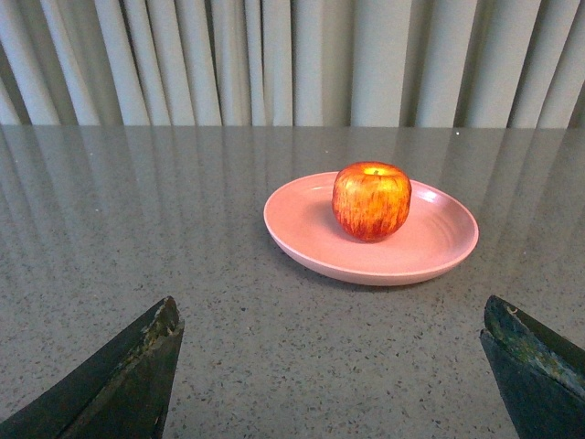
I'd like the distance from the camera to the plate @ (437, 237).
33.2 cm

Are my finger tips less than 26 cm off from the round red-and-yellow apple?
Yep

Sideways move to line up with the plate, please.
Right: 12.4 cm

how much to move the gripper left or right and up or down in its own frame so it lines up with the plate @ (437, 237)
Right: 12.4 cm and down: 10.7 cm

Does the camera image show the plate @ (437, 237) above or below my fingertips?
Above

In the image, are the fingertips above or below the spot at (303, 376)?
Above

